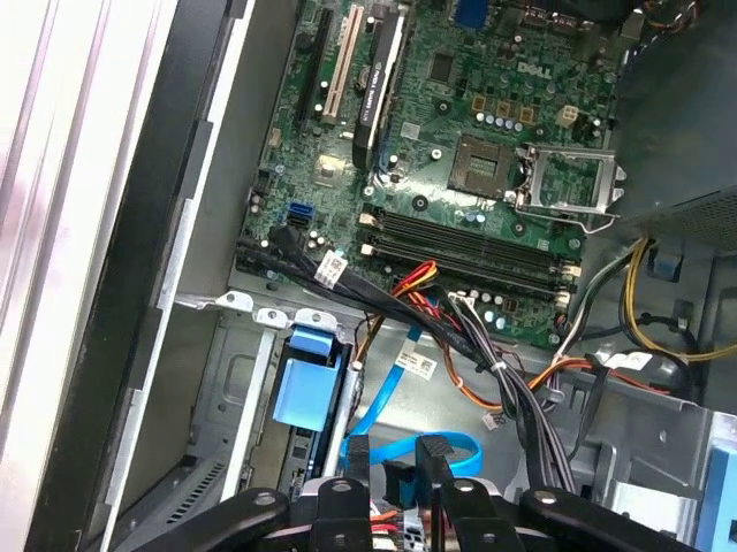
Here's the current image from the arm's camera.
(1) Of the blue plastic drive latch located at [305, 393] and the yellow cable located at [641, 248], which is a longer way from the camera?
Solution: the yellow cable
